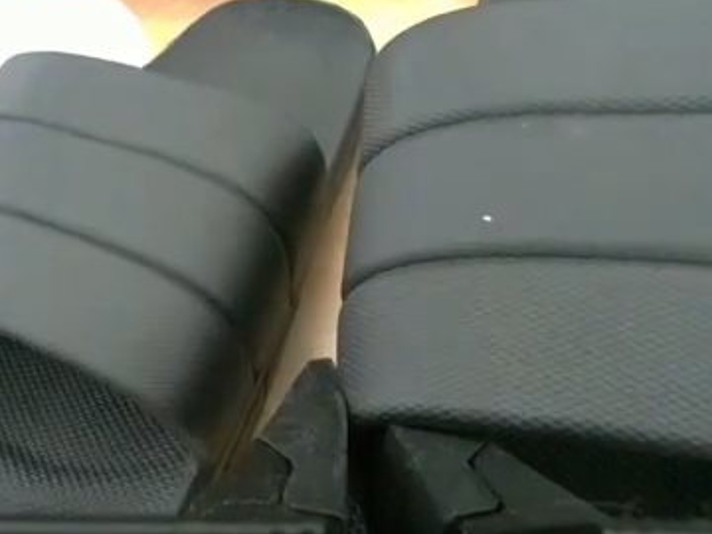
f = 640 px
Okay, how far behind the point at [279, 523] does the point at [390, 509] sit, in centimetres? Don't use digits.
four centimetres
Along the viewing direction, how far away is the point at [709, 103], in centimetres? Don't use digits.
ten centimetres
Compare the depth of the point at [683, 194] and the point at [76, 202]. Which is farther?
the point at [76, 202]
Judging from the image, how far is the point at [279, 523] from the point at [683, 194], in centimetres? Don't use digits.
eight centimetres
What's the camera depth reading for the point at [404, 428], in centimetres? Don't use digits.
eight centimetres
How much distance separates the camera from the point at [14, 489], in centimetres? Don't use digits.
eleven centimetres
Kindly provide the distance between the point at [404, 428] and the point at [76, 202]. (in centimetres) Don't use digits.
eight centimetres
